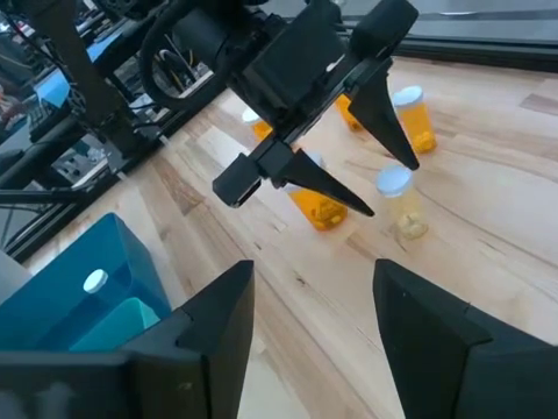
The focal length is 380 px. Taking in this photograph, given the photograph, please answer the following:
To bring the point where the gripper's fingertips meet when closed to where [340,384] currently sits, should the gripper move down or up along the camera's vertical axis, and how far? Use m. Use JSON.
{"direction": "down", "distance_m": 0.102}

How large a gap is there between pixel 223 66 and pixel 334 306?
20.0 centimetres

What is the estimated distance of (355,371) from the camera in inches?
10.30

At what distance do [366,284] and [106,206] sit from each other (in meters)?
0.574

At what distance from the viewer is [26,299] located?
484 millimetres

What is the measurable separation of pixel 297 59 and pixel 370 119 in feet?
0.291

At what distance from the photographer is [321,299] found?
1.038 feet

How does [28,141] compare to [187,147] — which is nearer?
[187,147]

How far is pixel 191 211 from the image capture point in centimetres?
53.1

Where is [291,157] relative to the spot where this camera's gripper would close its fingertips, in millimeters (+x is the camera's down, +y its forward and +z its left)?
(-55, 148, 2)

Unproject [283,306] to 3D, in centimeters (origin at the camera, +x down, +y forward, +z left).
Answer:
(8.5, 33.2, -0.4)

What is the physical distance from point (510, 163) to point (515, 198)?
0.127ft

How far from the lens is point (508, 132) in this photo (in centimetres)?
33.2

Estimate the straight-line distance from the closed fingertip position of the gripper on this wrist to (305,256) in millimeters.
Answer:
251

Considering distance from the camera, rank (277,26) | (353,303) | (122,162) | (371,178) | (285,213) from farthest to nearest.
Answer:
1. (122,162)
2. (285,213)
3. (371,178)
4. (353,303)
5. (277,26)

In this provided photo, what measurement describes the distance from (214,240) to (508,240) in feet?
0.995

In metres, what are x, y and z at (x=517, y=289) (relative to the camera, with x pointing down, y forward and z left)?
(0.052, 0.244, -0.155)

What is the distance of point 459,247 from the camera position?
284 millimetres

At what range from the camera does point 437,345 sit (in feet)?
0.230

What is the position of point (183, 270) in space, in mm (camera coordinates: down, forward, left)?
(72, 447, 113)

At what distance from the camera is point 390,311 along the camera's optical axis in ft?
0.300

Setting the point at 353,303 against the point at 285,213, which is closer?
the point at 353,303

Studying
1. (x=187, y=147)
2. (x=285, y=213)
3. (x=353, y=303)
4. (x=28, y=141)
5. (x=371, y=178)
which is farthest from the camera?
(x=28, y=141)

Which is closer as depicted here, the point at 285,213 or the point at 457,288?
the point at 457,288

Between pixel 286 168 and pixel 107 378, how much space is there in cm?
22.7

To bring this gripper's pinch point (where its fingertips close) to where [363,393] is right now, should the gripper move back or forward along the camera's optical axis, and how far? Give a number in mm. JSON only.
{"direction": "forward", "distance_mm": 140}

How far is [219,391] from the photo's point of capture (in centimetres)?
6.8
